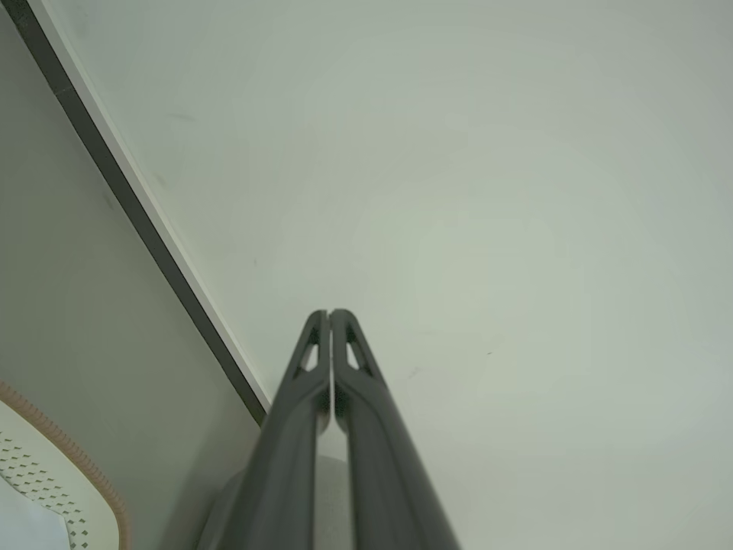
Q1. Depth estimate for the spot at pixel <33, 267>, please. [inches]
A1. 17.9 inches

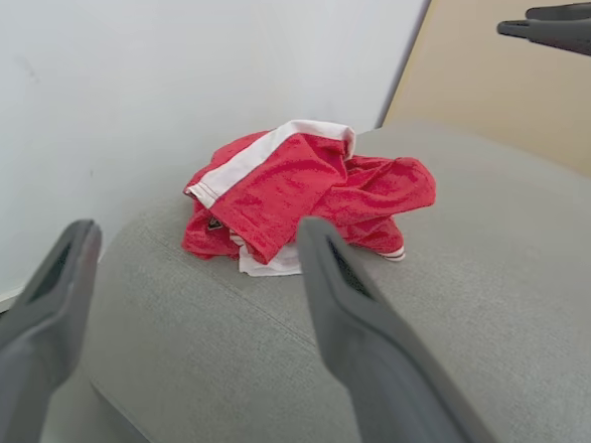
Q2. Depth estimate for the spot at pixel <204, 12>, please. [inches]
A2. 31.4 inches

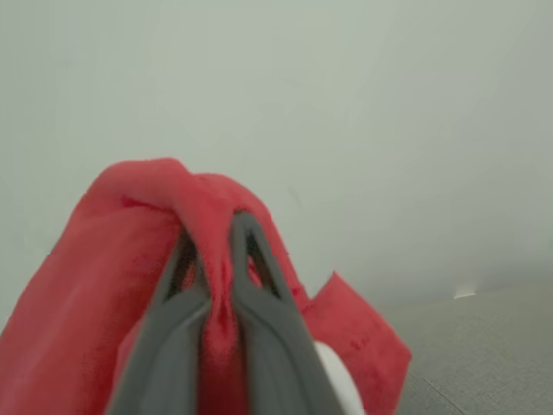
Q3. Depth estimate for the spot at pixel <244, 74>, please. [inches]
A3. 26.0 inches

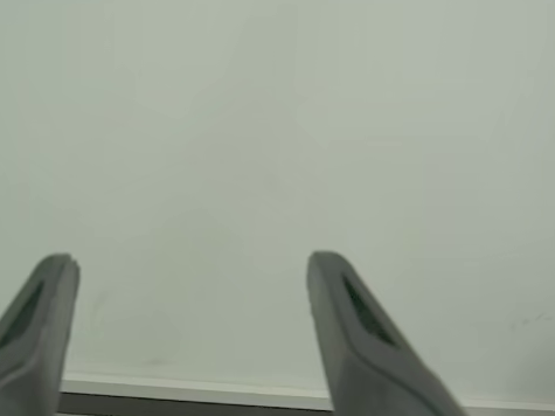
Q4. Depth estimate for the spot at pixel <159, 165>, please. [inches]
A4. 25.6 inches

